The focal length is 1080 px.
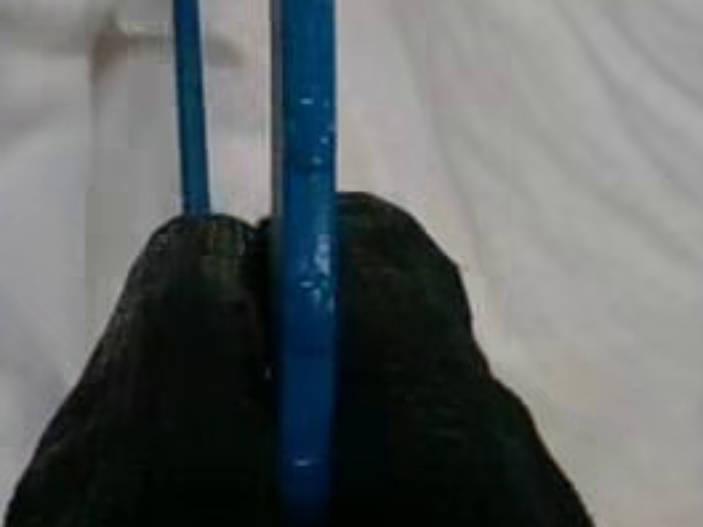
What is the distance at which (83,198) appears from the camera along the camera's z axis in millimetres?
168

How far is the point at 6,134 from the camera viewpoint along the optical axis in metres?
0.164

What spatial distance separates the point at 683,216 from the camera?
0.924ft

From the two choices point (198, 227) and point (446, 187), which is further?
point (446, 187)

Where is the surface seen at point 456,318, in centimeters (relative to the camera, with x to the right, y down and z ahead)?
(0.7, 0.4, 7.9)

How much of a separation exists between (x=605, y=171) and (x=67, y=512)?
226 millimetres

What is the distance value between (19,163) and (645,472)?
0.133 metres

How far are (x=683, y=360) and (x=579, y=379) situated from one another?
0.037m

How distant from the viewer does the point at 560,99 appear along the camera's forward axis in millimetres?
279

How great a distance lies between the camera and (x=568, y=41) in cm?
29.7

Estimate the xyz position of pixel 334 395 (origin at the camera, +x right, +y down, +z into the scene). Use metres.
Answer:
(-0.001, 0.008, 0.070)

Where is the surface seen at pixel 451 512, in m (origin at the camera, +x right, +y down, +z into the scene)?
(0.005, 0.014, 0.064)

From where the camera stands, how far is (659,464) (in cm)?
22.5

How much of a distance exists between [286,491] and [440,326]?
0.017m

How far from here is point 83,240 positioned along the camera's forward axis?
16.5cm

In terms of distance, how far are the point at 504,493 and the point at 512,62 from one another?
0.726 feet

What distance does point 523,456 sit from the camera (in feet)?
0.225

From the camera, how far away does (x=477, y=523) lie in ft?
0.209

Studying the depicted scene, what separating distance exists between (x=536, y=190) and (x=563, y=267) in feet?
0.068

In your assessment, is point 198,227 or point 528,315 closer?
point 198,227
